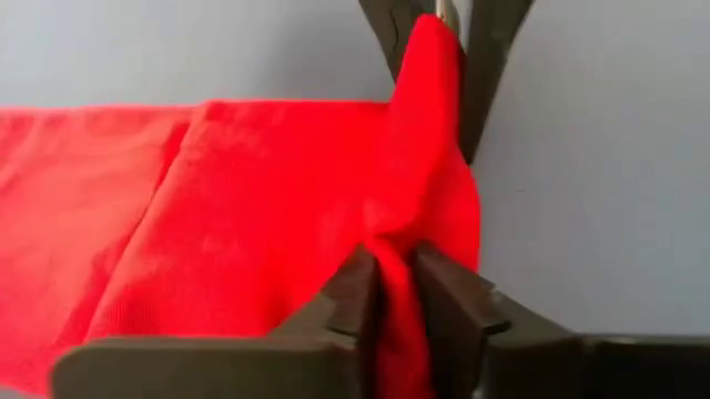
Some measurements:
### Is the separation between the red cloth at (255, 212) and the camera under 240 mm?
Yes.

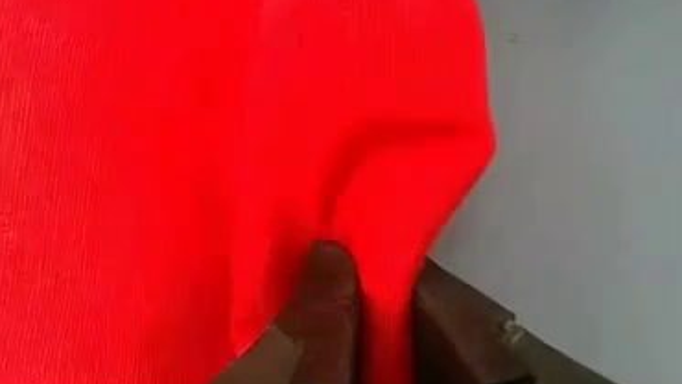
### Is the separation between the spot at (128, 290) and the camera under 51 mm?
No.

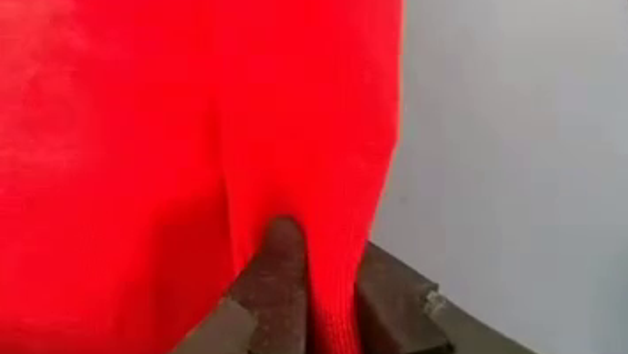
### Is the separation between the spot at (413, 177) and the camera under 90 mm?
No.

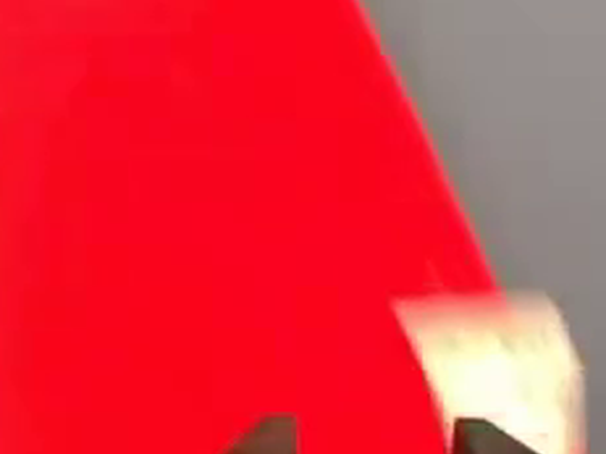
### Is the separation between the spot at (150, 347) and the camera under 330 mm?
Yes.

